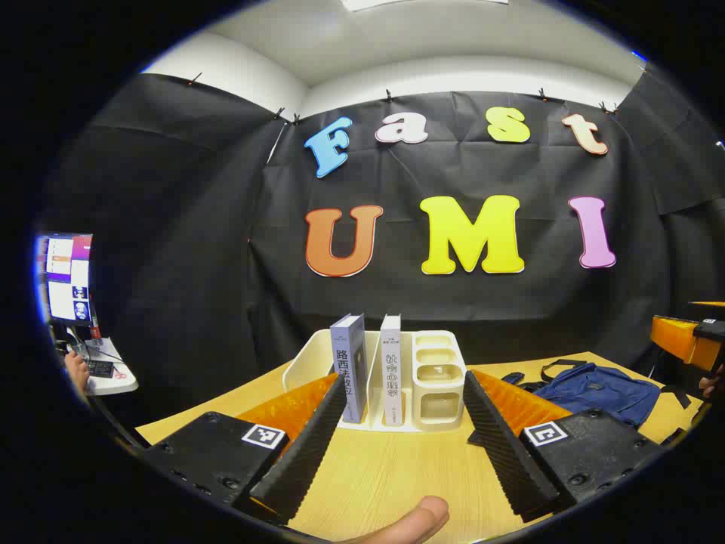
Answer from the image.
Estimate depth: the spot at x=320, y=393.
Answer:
12.0 centimetres
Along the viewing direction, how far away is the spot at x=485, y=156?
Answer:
68.6 centimetres
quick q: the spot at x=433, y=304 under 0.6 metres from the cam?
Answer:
no
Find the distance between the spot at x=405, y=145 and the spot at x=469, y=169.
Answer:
27.1 centimetres
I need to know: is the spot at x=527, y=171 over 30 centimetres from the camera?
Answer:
yes
